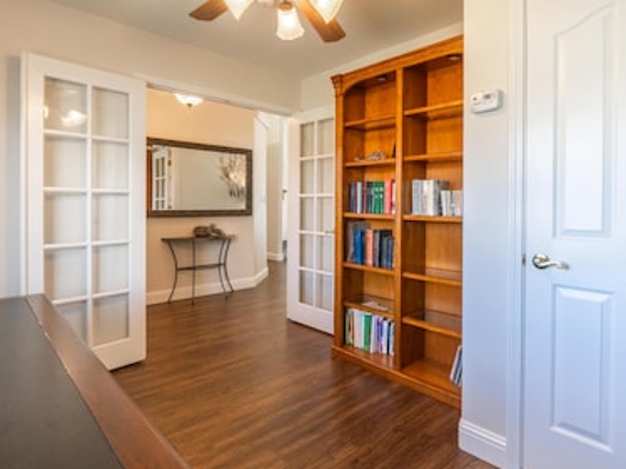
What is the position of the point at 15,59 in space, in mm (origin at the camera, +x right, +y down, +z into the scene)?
(-1797, -1088, 2500)

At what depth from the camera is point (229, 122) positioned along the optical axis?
17.6ft

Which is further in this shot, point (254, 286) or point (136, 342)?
point (254, 286)

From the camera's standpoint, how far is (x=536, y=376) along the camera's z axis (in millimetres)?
1650

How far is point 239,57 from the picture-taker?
336 cm

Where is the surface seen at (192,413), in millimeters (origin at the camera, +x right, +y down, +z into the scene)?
(-649, 986, 2329)

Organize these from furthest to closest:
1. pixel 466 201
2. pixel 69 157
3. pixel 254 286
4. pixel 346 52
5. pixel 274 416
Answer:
pixel 254 286, pixel 346 52, pixel 69 157, pixel 274 416, pixel 466 201

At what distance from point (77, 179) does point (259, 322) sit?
2074 millimetres

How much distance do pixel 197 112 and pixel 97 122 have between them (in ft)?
7.99

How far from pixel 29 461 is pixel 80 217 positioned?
7.74 ft

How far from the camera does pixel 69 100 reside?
105 inches

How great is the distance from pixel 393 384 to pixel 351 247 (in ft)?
3.39

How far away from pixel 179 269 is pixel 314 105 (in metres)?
2.64

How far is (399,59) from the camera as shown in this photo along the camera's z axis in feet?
8.12

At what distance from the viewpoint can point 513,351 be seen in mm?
1715

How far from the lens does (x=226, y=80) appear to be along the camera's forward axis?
11.0ft

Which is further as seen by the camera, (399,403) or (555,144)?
(399,403)

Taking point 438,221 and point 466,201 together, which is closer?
point 466,201

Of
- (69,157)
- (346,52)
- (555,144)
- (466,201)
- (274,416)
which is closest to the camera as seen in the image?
(555,144)

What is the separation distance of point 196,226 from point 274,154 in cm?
306

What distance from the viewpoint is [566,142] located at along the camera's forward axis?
1485mm

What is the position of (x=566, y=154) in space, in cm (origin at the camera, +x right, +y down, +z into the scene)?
(105, -33, 149)

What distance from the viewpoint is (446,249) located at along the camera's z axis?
8.69ft
